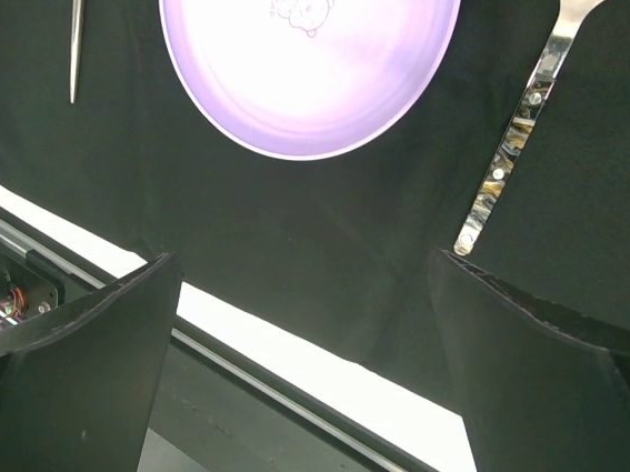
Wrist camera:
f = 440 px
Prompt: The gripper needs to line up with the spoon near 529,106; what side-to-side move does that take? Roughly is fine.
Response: right: 12 cm

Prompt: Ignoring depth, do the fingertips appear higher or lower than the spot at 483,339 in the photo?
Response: higher

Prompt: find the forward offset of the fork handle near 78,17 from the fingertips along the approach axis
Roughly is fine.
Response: 28 cm

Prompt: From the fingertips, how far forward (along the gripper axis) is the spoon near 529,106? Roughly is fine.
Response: 12 cm

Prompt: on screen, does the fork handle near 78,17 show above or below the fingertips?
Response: above

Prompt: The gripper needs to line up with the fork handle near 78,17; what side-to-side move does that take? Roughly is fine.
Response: left: 19 cm

